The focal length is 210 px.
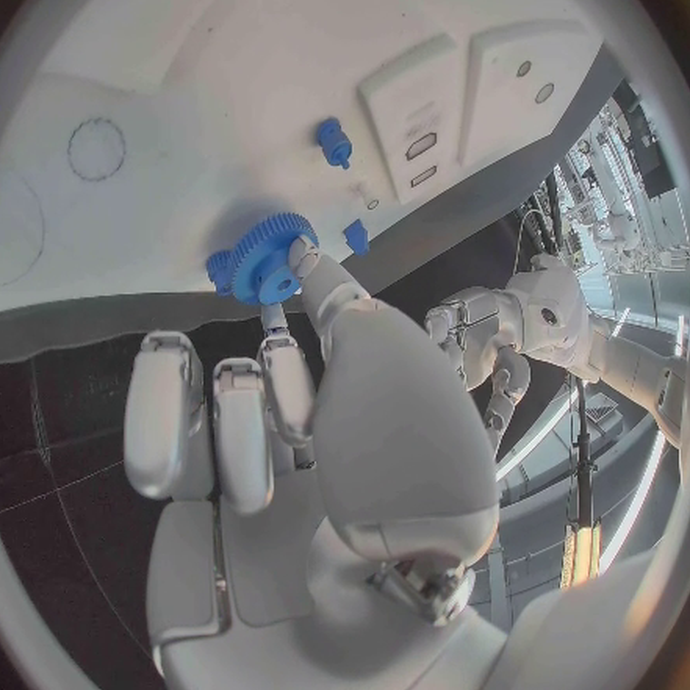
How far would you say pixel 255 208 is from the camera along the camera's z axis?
10.9 cm

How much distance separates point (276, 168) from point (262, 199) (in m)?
0.020

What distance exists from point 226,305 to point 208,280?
0.058m

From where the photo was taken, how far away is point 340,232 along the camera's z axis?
192 mm

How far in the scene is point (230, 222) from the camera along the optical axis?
10.6 centimetres

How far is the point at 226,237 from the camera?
11.3 cm

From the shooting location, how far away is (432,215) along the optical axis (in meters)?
0.259

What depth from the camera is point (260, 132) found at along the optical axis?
0.222ft

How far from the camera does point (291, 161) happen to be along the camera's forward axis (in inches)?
3.62

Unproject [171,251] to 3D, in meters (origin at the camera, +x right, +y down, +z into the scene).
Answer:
(-0.100, -0.044, 0.092)

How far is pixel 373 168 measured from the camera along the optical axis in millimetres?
126

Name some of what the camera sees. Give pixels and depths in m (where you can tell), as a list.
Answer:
- board (147, 110)
- small blue peg (355, 235): 0.185 m
- gear (266, 260)

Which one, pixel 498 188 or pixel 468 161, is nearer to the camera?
pixel 468 161

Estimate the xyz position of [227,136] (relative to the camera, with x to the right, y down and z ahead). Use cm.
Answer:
(-4.6, -6.8, 6.1)

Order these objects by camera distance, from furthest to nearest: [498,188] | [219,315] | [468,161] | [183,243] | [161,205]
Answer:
[498,188]
[219,315]
[468,161]
[183,243]
[161,205]

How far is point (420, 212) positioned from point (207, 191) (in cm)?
23.5

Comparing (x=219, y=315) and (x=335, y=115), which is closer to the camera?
(x=335, y=115)

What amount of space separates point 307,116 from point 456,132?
0.357 feet
